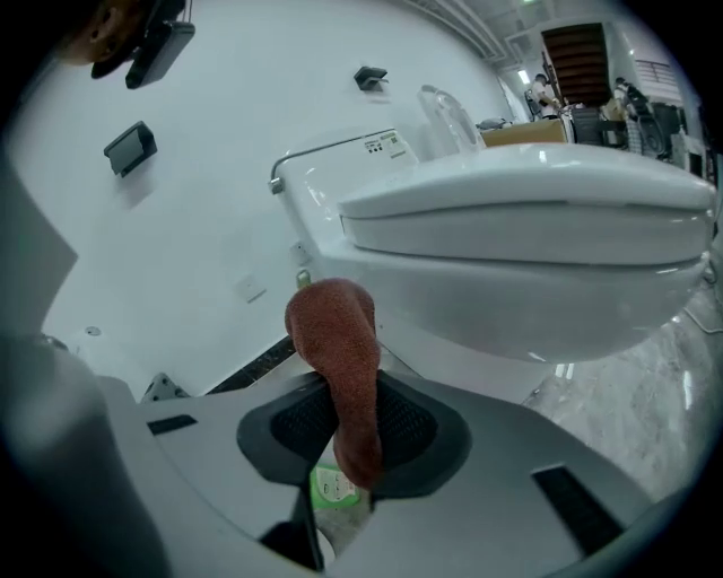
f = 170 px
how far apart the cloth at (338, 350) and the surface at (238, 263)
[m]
~0.635 m
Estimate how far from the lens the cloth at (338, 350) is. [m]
~0.087 m
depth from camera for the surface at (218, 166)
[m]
~0.421 m
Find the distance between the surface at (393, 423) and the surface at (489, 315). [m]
~0.092 m
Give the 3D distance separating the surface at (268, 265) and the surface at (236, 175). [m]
~0.359 m
